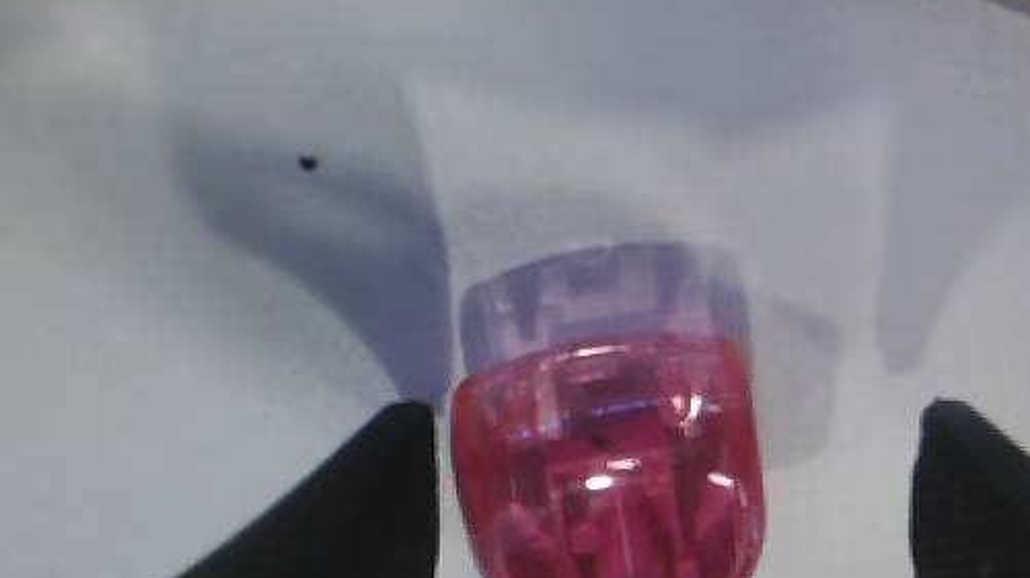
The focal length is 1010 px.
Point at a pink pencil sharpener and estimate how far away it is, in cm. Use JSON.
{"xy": [605, 439], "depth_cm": 11.9}
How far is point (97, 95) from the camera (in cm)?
11.3
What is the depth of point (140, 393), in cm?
12.8
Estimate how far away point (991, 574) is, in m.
0.097
